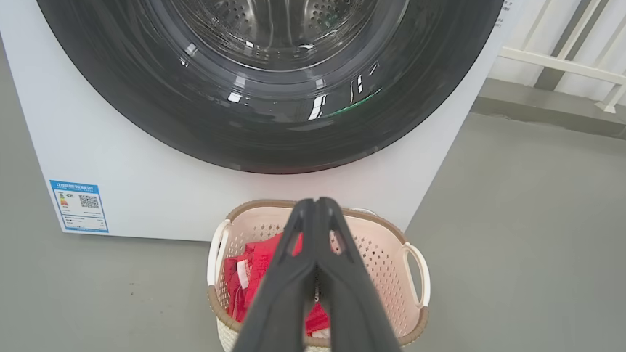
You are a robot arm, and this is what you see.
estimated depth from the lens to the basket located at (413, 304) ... 50.9 centimetres
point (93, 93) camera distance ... 45.8 centimetres
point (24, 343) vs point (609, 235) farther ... point (609, 235)
